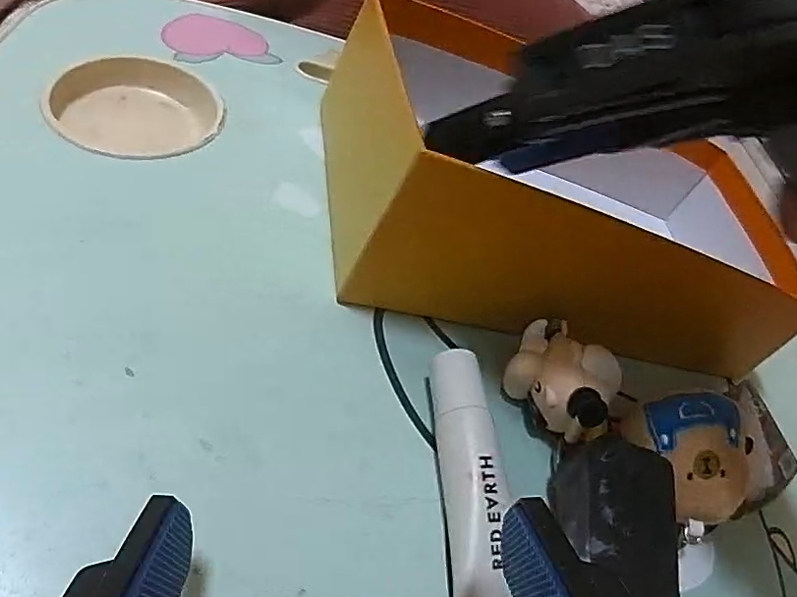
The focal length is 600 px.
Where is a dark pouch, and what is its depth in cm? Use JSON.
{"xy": [617, 508], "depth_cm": 15.3}
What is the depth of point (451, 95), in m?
0.265
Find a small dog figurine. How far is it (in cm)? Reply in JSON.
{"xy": [563, 375], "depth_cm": 18.4}
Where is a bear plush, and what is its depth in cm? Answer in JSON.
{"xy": [701, 454], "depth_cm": 18.4}
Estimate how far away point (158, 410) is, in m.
0.156
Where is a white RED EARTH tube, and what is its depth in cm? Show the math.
Position in the image: (480, 493)
Endpoints: (441, 492), (507, 485)
Span in the image = √((507 − 441)² + (492 − 485)²) = 66 px
Actual span ≈ 1.9 cm
Distance = focal length × actual span / span in the image = 600 × 1.9 / 66 = 17.3 cm
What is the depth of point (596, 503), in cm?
15.8
